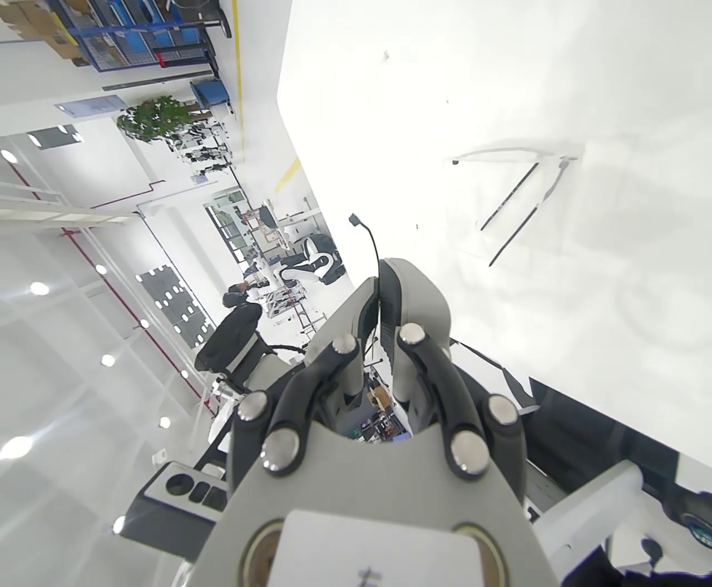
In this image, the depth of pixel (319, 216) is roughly 3.25 metres.
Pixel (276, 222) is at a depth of 2.62 metres.
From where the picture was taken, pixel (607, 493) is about 0.45 metres away.
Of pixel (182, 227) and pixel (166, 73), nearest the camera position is pixel (166, 73).
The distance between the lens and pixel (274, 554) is 0.05 metres.
